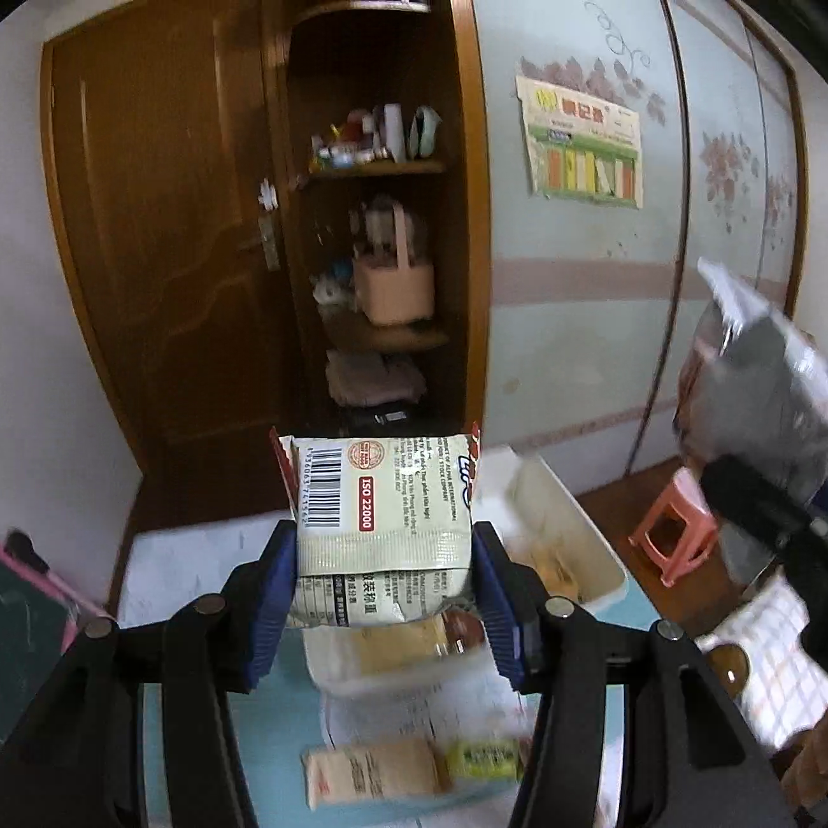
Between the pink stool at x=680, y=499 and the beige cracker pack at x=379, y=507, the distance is 49.7 inches.
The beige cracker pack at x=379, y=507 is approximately 1.9 inches in width.
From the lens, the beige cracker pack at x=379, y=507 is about 4.3 inches away.
